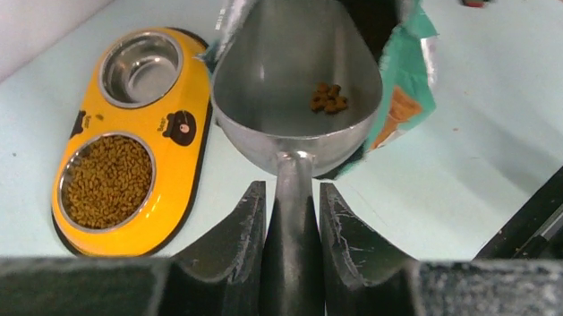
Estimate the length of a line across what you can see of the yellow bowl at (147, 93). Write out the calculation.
True size ≈ 18.7 cm
Edge pixels: (72, 131), (201, 156)
Apparent size = √((201 - 72)² + (156 - 131)²) = 131 px
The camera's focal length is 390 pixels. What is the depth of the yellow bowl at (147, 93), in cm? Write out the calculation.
Distance = focal length · true size / apparent size = 390 · 18.7 / 131 = 55.7 cm
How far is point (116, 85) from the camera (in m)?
0.585
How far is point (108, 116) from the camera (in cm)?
54.7
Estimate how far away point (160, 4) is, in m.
0.672
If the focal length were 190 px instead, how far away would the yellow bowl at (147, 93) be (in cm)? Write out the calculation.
Distance = focal length · true size / apparent size = 190 · 18.7 / 131 = 27.1 cm
